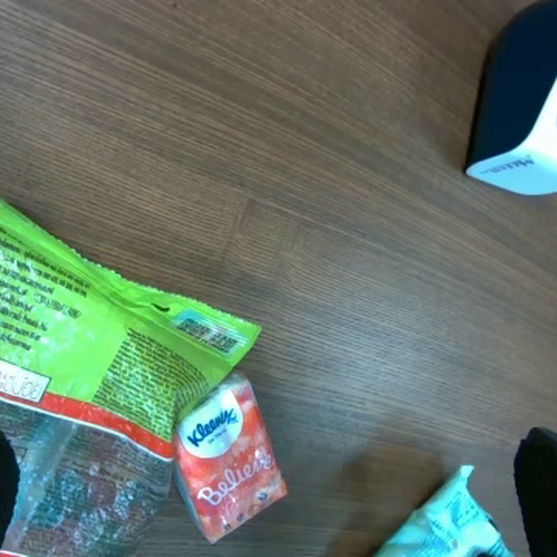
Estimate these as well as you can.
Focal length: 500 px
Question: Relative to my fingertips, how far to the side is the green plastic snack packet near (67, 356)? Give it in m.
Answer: 0.083 m left

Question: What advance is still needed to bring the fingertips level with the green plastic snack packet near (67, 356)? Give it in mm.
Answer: 102 mm

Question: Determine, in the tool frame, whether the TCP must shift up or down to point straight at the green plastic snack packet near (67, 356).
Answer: down

